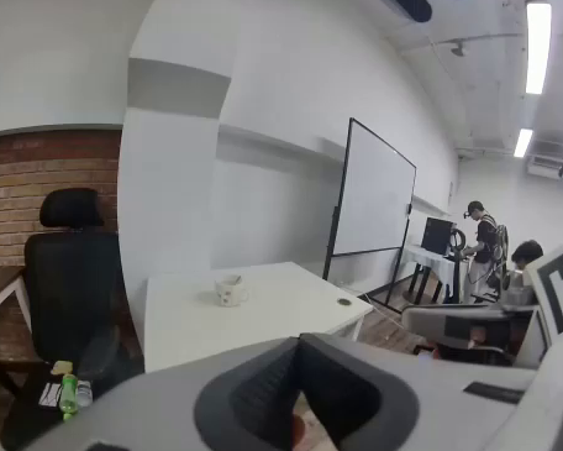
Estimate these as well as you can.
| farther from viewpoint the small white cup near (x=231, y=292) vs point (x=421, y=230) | point (x=421, y=230) |
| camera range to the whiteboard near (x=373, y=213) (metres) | 1.318 |
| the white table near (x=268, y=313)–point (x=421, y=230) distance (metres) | 3.170 |
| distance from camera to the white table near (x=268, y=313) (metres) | 0.567 |
